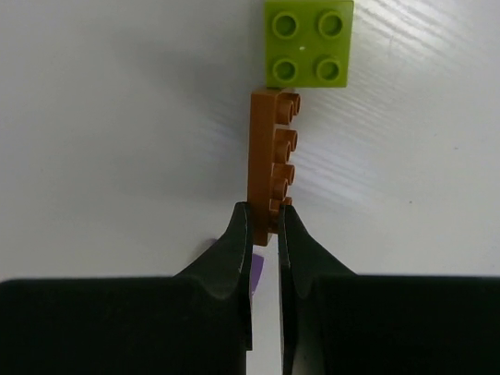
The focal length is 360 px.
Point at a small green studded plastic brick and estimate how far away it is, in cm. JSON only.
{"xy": [306, 29], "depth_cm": 12.8}
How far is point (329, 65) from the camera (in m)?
0.134
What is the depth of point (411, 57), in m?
0.150
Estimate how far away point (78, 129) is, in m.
0.170
